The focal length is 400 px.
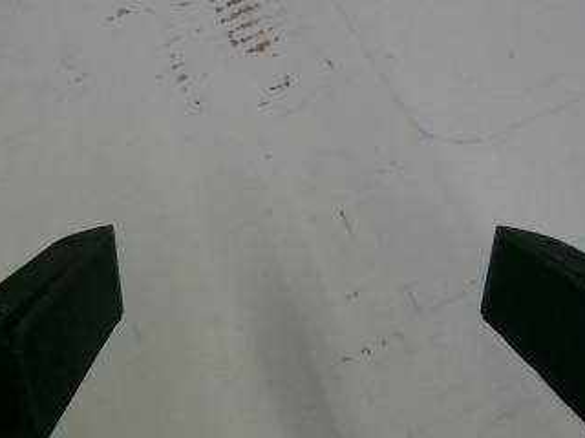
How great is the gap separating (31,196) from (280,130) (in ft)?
0.501

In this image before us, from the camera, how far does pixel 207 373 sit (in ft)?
0.635

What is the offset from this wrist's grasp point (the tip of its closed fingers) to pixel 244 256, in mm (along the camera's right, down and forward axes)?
(-27, 14, 100)

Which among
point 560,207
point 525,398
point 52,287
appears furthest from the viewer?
point 560,207

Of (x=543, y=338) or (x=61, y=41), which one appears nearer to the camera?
(x=543, y=338)

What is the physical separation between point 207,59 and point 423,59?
0.453 ft

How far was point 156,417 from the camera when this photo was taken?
0.187m

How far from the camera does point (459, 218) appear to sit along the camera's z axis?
0.728 feet

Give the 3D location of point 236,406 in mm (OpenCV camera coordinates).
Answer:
(-27, 90, 189)

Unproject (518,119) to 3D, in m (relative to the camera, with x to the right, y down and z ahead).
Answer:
(0.132, -0.059, 0.243)

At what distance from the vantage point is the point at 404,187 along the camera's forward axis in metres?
0.227

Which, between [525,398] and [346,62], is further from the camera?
[346,62]

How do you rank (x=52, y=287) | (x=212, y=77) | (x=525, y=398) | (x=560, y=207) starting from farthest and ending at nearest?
(x=212, y=77)
(x=560, y=207)
(x=525, y=398)
(x=52, y=287)

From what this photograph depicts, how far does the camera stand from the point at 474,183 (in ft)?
0.750

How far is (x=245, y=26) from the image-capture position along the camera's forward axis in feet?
0.871

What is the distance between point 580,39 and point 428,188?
0.148 m

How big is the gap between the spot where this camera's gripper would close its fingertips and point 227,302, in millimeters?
105

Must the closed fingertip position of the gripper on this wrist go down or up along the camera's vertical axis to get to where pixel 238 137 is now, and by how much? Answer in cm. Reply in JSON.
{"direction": "up", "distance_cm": 5.5}

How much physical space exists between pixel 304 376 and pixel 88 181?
164 millimetres

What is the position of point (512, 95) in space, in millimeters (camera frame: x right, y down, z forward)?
(132, -75, 248)

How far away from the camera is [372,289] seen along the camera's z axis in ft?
0.684

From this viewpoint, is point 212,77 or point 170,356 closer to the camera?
point 170,356

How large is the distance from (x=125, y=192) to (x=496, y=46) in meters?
0.248

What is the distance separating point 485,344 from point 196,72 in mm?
227

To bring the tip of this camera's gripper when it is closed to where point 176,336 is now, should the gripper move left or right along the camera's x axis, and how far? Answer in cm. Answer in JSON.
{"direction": "left", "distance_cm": 6.0}

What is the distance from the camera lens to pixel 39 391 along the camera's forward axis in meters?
0.060

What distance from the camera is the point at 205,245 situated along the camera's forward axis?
0.705 ft
